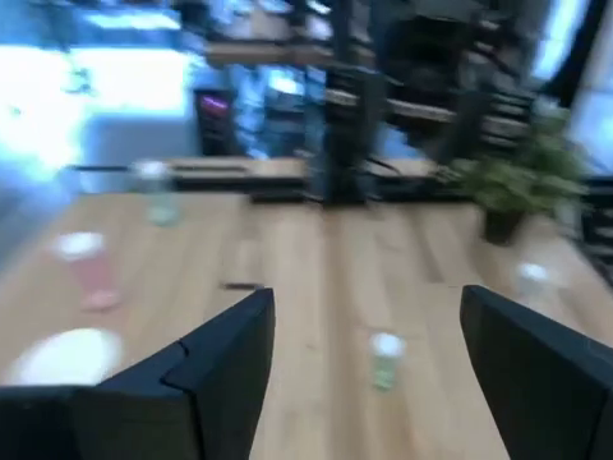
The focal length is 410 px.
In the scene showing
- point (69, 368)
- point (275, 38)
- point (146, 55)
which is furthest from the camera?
point (146, 55)

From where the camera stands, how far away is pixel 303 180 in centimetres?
79.9

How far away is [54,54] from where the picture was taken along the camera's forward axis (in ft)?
12.675

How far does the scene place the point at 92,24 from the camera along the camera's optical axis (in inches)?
145.19

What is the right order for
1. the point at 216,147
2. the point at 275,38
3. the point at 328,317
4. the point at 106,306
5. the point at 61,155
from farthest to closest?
the point at 61,155 > the point at 216,147 > the point at 275,38 > the point at 328,317 > the point at 106,306

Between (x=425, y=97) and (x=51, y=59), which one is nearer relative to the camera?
(x=425, y=97)

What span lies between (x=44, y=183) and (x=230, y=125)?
117.1 centimetres

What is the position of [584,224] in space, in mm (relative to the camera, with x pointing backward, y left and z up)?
(-775, -544, 11)

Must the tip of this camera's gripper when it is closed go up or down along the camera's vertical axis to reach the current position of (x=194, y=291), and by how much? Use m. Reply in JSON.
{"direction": "down", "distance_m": 0.033}

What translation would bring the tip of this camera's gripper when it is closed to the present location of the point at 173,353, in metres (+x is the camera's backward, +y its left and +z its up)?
(0.038, 0.039, -0.001)

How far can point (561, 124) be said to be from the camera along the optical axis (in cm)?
52.1

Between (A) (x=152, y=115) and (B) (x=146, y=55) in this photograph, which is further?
(B) (x=146, y=55)

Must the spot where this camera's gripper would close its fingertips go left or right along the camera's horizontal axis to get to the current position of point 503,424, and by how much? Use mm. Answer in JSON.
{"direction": "right", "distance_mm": 25}

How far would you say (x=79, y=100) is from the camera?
364.6 centimetres

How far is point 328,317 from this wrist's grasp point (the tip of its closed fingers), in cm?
43.2

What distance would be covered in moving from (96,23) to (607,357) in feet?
14.608

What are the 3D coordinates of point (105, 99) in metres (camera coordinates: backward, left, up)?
(-3.652, 1.728, 1.126)

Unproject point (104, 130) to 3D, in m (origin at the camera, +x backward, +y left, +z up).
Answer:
(-3.161, 1.505, 0.736)

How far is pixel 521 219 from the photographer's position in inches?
23.67

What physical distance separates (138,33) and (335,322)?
13.041 ft

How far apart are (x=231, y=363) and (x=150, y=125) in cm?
348.8

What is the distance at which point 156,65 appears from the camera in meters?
3.838

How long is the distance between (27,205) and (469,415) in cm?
259.5

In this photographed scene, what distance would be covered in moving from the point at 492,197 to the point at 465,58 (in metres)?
0.257

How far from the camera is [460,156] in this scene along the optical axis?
35.0cm

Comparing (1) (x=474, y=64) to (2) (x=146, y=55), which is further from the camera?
(2) (x=146, y=55)

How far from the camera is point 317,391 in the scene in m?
0.442
